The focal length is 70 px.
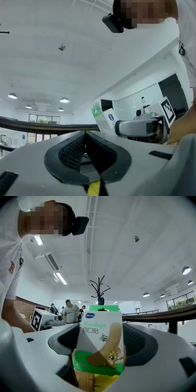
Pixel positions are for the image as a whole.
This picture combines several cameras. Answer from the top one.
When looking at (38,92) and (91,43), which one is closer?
(91,43)

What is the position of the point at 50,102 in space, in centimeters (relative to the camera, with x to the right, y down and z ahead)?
(-519.3, 48.7, 682.9)

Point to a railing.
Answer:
(4, 121)

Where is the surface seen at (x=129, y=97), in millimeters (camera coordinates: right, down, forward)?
(2183, -63, 4853)

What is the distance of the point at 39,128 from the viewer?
14.98 inches

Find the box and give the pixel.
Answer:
(104, 117)

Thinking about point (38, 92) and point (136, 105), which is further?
point (38, 92)

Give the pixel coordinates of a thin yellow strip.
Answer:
(94,191)

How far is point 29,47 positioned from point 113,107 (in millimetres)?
6222

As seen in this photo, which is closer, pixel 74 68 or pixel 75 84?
pixel 74 68

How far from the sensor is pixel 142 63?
189.5cm

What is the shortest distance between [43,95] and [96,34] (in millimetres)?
6420

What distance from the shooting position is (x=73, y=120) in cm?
778.9

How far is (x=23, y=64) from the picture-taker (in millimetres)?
2504

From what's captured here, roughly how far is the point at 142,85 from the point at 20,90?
9.493 meters

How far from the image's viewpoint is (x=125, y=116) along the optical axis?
16.479 feet

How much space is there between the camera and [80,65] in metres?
3.729

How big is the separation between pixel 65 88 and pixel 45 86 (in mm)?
1664

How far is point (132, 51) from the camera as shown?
2.127 m

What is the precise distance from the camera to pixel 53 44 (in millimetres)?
2263
